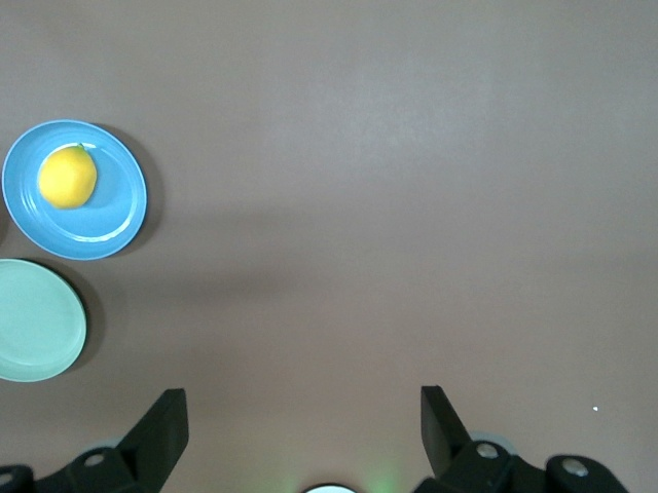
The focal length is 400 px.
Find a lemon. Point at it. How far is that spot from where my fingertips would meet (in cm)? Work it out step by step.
Where the fingertips would meet: at (305, 392), depth ≈ 16.4 cm
Lemon: at (67, 174), depth ≈ 52.5 cm
Forward = object depth − fingertip depth = 52.5 − 16.4 = 36.1 cm
Right of the fingertips ≈ -34.1 cm
Down from the fingertips ≈ -15.8 cm
Straight-line distance = √(forward² + right² + down²) = √(36.1² + (-34.1)² + (-15.8)²) = 52.1 cm
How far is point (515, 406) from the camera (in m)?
0.69
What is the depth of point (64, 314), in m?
0.62
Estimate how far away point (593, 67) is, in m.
0.57
